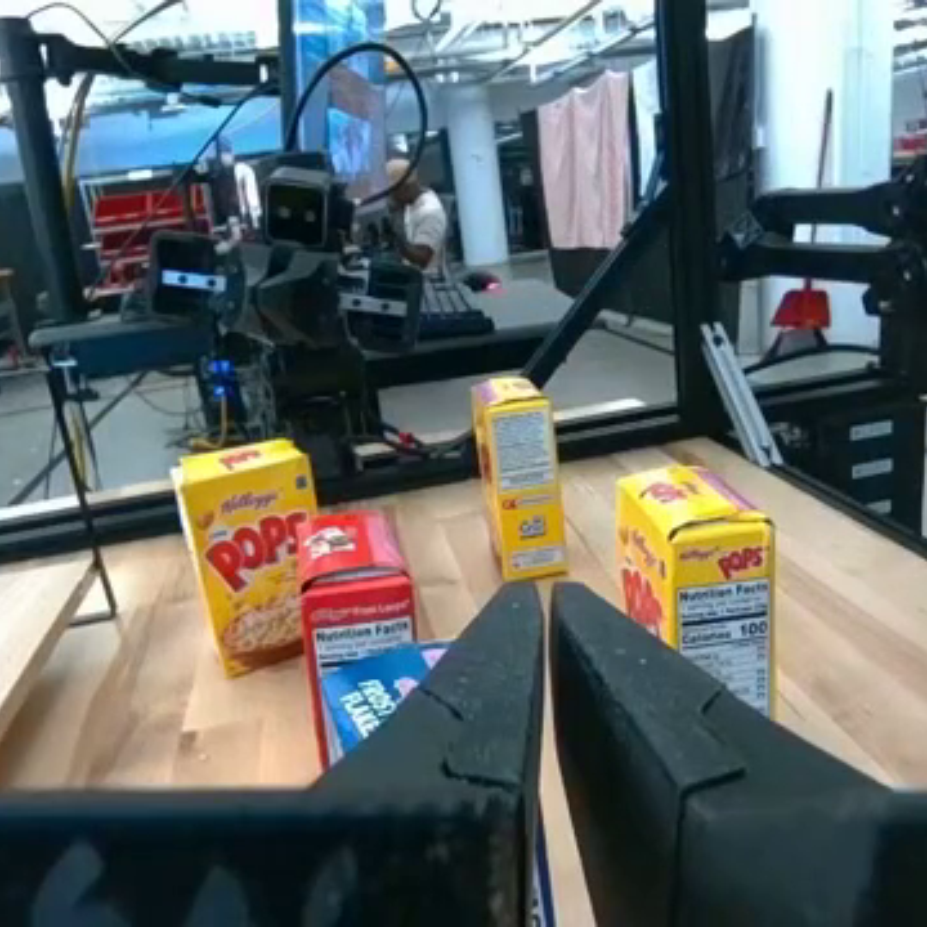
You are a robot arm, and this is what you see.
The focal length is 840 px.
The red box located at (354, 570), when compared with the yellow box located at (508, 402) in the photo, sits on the left.
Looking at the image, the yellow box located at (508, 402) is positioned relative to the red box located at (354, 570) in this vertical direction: up.
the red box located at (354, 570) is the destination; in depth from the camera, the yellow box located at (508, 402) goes closer
